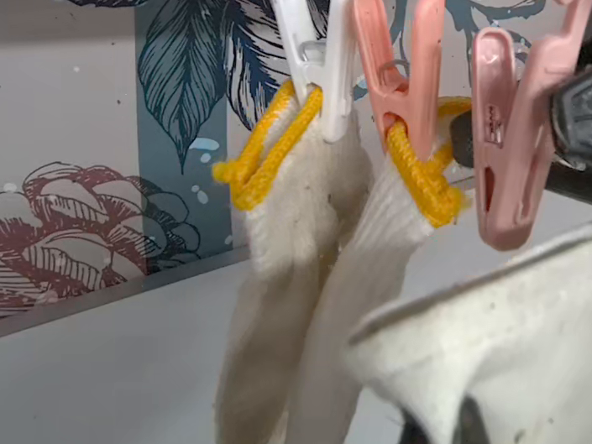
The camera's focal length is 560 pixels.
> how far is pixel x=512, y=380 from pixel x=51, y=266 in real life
About 56.1 cm
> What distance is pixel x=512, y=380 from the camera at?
About 9.9 cm
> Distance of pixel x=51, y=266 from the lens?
About 60.2 cm
